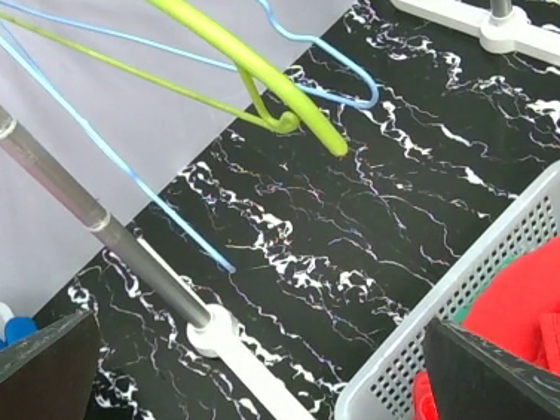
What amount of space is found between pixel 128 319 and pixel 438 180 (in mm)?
432

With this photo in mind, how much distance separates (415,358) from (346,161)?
31.3cm

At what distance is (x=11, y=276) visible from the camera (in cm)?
75.1

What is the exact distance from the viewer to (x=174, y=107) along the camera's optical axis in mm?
798

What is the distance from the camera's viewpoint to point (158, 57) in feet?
2.43

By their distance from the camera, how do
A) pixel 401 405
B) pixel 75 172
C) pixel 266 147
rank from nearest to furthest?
pixel 401 405 → pixel 75 172 → pixel 266 147

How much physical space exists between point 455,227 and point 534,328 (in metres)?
0.27

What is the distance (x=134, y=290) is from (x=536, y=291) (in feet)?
1.72

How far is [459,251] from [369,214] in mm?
120

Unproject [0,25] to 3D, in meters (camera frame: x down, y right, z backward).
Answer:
(-0.188, -0.286, -0.598)

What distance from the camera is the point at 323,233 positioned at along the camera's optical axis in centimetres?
72.1

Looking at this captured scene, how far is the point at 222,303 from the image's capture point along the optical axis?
0.71 meters

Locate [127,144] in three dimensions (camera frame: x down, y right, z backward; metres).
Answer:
(-0.086, -0.204, -0.775)

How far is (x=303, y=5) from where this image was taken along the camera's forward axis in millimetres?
858

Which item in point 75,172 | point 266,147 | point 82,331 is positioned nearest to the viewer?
point 82,331

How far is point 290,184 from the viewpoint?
0.78m

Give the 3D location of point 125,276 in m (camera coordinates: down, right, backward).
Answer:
(0.093, -0.213, -0.790)

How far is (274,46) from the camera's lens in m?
0.86

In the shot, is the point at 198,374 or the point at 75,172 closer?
the point at 198,374

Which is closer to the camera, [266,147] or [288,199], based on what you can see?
[288,199]

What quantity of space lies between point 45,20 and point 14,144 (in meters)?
0.28

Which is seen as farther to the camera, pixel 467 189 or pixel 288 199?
pixel 288 199

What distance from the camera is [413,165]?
28.67 inches
